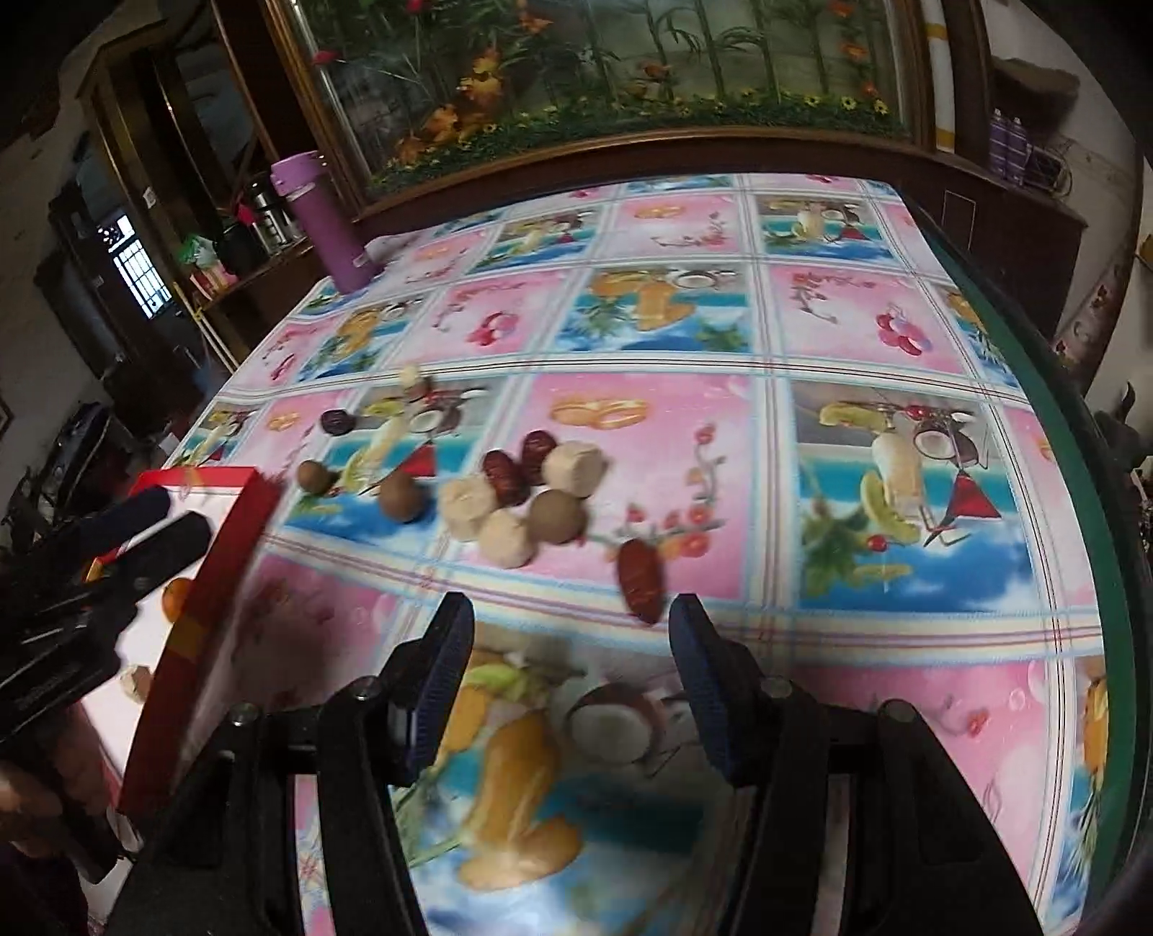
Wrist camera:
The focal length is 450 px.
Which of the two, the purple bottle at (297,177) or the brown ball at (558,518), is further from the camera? Looks like the purple bottle.
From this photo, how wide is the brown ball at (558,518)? About 24 mm, judging by the image.
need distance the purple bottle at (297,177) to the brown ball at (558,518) My estimate is 546 mm.
